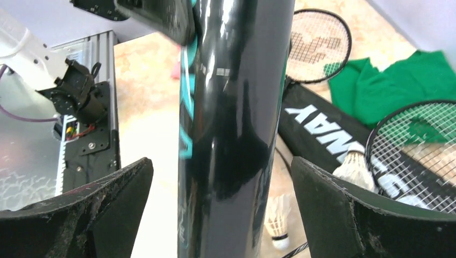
> To reach the white feather shuttlecock at (277,206), which way would the racket at (411,147) need to slide across the image, right or left?
A) left B) right
A
> Should the white feather shuttlecock at (277,206) go down or up in the frame in order to reach the racket at (411,147)?
A) down B) up
B
